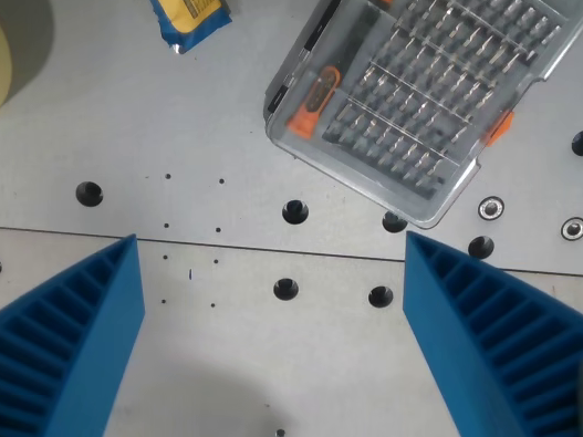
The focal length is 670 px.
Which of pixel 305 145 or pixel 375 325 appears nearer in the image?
pixel 305 145

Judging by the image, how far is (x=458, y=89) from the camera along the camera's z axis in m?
0.415

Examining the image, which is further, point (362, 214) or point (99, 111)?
point (362, 214)

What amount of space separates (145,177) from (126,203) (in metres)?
0.023

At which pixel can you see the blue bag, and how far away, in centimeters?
(184,4), 38.1 centimeters

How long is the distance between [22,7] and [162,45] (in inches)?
3.32

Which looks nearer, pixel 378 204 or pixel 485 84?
pixel 485 84

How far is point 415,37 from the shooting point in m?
0.403

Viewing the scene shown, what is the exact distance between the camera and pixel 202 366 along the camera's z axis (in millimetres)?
506

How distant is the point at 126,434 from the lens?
52.8cm

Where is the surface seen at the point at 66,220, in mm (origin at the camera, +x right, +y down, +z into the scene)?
(-154, 2, 458)

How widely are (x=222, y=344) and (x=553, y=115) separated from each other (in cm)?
27.9

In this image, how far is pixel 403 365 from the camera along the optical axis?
51.0 centimetres

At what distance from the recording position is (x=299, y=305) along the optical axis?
1.604 feet

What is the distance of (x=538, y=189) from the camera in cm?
46.1

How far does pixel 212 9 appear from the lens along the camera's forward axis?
39.1cm

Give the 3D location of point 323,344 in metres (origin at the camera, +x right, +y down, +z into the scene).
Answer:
(0.024, 0.095, 0.502)

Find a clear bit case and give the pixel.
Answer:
[431,81]

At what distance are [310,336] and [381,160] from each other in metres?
0.149
